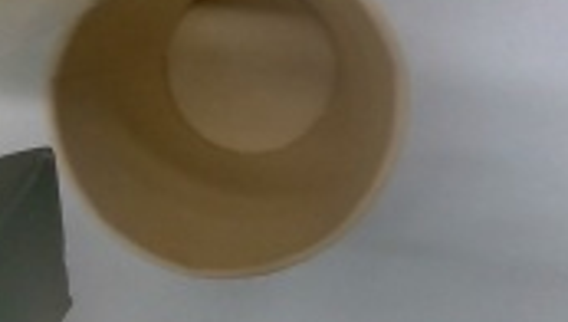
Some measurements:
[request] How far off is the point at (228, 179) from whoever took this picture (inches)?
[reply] 8.1 inches
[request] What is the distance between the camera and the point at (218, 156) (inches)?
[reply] 8.7 inches
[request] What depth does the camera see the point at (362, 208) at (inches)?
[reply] 5.9 inches
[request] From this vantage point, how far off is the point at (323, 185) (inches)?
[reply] 7.3 inches
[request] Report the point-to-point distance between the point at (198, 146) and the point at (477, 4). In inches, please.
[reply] 3.8 inches
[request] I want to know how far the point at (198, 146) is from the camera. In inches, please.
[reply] 8.6 inches
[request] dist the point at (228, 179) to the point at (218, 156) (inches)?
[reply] 0.7 inches
